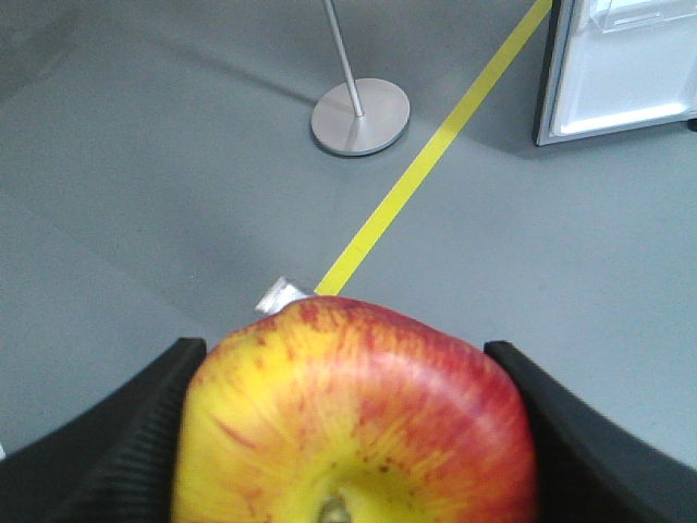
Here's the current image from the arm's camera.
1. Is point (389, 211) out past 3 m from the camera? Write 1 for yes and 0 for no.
0
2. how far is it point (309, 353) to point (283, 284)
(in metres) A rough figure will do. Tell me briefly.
I get 1.2 m.
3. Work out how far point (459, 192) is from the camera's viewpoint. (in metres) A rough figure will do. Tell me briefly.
1.3 m, roughly.
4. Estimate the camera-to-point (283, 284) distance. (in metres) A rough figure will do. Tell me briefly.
I'd estimate 1.3 m.
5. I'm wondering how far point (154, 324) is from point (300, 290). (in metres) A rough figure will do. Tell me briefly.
Roughly 0.4 m.
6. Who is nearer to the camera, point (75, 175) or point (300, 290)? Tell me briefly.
point (300, 290)
